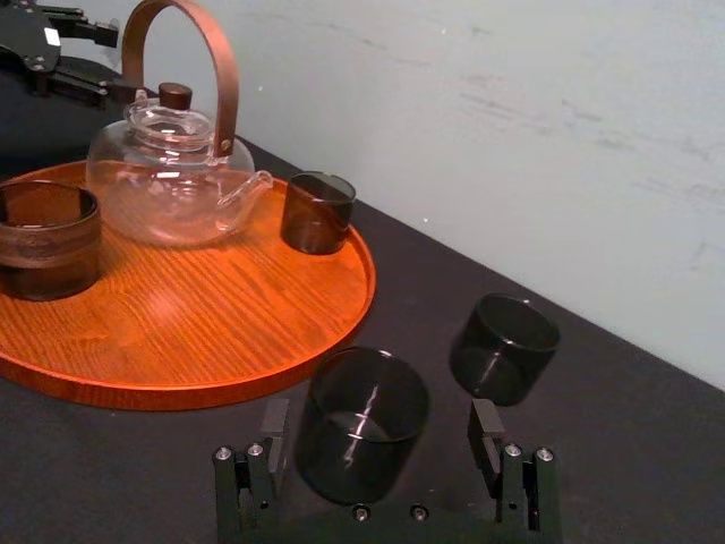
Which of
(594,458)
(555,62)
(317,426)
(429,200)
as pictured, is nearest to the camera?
(317,426)

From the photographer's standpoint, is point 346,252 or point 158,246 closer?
point 158,246

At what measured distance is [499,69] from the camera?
459mm

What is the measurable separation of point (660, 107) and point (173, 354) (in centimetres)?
45.5

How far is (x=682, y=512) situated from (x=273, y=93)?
2.082ft

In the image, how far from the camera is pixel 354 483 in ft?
0.762

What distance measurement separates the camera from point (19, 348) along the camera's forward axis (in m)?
0.265

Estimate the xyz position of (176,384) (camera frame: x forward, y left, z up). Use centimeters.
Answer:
(27.3, 11.6, -6.5)

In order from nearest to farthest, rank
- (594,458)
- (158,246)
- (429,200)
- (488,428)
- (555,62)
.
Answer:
(488,428), (594,458), (158,246), (555,62), (429,200)

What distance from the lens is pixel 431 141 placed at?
0.526 m

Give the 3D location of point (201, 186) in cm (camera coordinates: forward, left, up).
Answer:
(36.2, 13.3, 7.5)

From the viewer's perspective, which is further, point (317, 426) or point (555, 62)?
point (555, 62)

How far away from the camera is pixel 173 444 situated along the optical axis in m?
0.246

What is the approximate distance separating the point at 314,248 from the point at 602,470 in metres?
0.296

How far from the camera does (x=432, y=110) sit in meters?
0.513

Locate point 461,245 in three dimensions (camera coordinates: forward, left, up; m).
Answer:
(0.548, -0.119, 0.041)

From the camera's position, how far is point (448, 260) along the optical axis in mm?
504

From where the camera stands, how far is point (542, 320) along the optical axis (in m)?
0.359

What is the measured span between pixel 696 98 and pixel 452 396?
334 millimetres

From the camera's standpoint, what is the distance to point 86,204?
1.043 ft

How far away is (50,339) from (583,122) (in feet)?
1.577

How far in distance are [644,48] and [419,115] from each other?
226 millimetres

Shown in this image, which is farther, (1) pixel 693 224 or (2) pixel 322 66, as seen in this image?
(2) pixel 322 66
